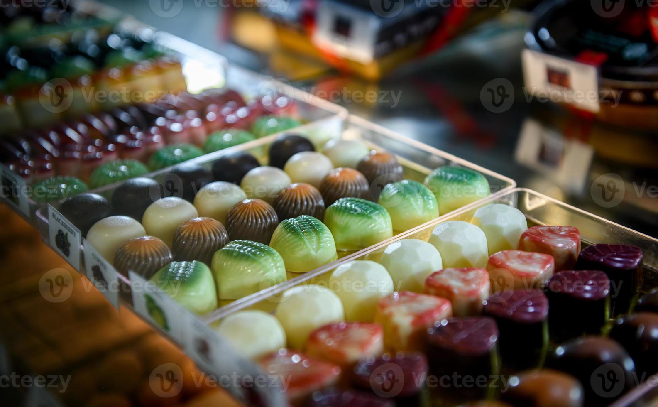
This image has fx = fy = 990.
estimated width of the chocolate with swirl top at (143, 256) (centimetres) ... 2.5
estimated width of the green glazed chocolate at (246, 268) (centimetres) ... 3.0
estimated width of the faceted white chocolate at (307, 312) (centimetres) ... 2.5
